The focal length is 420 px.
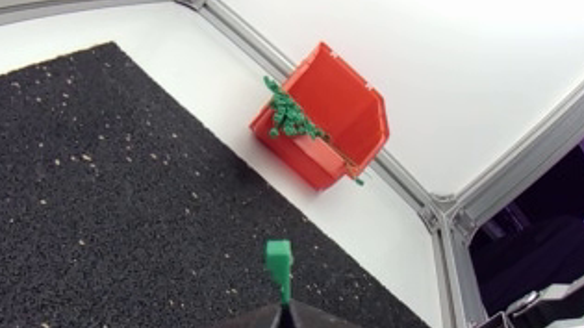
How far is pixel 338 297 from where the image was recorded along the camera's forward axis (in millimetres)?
411

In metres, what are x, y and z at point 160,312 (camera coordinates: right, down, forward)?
(-0.088, 0.098, 0.257)

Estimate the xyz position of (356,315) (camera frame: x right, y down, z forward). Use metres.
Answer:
(0.068, 0.156, 0.411)

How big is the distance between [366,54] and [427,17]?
5.44 inches

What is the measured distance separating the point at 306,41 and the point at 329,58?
0.437 feet

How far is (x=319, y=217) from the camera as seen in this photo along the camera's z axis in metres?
0.527

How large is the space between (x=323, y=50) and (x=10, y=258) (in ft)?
1.838

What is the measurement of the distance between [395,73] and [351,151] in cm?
24.8

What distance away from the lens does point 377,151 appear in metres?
0.528

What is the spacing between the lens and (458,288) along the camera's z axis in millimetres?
610

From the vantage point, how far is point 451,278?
0.644m

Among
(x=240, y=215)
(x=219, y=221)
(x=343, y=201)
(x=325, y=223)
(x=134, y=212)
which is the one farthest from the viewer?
(x=343, y=201)

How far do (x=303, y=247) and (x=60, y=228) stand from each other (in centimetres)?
25.3

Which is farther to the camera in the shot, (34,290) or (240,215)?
(240,215)

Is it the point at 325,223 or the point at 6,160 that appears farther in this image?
the point at 325,223

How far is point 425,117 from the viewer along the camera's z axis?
0.795m

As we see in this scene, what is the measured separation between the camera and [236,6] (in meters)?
0.783

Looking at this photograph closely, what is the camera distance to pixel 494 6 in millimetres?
685

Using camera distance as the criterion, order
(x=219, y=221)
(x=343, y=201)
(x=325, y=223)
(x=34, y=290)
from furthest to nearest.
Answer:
(x=343, y=201), (x=325, y=223), (x=219, y=221), (x=34, y=290)

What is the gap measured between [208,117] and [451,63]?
48.8 centimetres

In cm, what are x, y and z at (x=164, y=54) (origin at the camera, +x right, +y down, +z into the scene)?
(-17.3, -15.2, 54.4)

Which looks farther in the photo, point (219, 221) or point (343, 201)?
point (343, 201)

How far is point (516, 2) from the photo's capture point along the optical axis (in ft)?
2.205
